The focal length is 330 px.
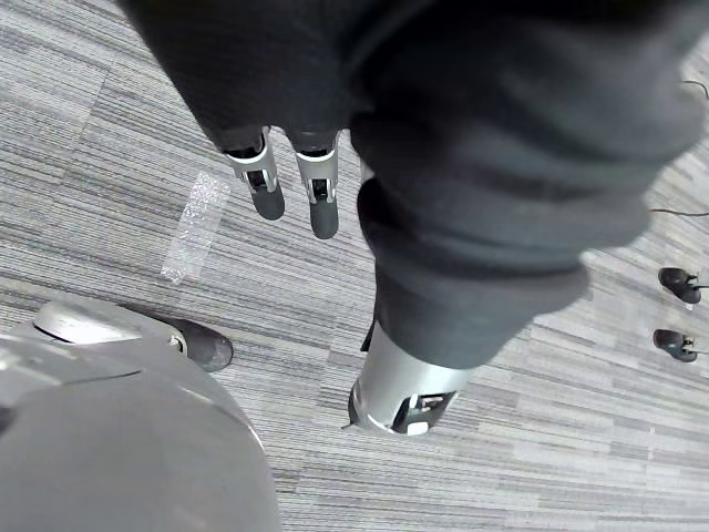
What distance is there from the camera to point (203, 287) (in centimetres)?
51.0

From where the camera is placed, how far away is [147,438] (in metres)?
0.112

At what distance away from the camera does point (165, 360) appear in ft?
0.621

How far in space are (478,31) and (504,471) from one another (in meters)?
0.849

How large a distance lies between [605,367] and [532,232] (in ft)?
3.148

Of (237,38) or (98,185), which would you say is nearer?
(237,38)

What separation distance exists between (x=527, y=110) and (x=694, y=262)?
3.949 feet

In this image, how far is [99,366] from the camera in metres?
0.141

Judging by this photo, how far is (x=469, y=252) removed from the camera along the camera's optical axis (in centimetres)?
6.1

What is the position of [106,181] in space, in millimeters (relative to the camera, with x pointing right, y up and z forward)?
(-361, 137, 471)

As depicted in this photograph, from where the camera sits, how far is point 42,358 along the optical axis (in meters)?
0.131

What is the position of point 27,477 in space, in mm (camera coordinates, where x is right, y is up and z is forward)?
(-83, -48, 81)

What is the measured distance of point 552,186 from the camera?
0.055 m

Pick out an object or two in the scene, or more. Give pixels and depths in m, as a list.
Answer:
- grey striped carpet (134, 145): 0.483 m

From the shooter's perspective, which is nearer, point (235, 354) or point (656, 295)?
point (235, 354)

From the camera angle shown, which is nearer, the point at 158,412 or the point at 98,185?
the point at 158,412

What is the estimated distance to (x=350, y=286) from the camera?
59.1cm

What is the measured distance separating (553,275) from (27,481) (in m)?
0.130
